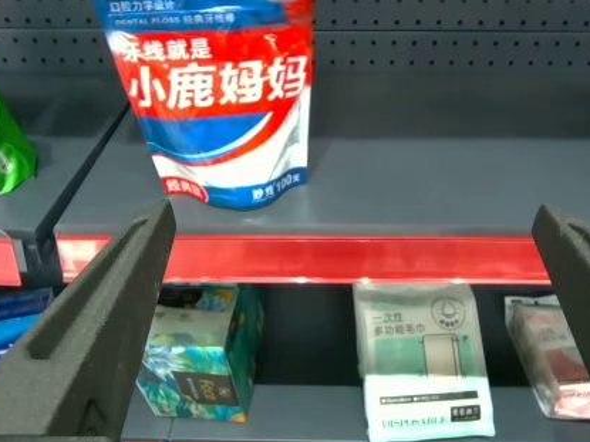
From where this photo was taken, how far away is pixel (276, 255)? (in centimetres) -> Approximately 35.5 centimetres.
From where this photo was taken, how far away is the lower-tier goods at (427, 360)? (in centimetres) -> Approximately 61.6 centimetres.
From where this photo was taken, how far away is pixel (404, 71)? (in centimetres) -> Approximately 56.5 centimetres.
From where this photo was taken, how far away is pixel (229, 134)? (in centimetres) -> Approximately 35.0 centimetres.
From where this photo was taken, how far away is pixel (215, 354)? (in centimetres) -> Approximately 51.8 centimetres.
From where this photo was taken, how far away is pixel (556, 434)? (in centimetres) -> Approximately 59.6 centimetres.
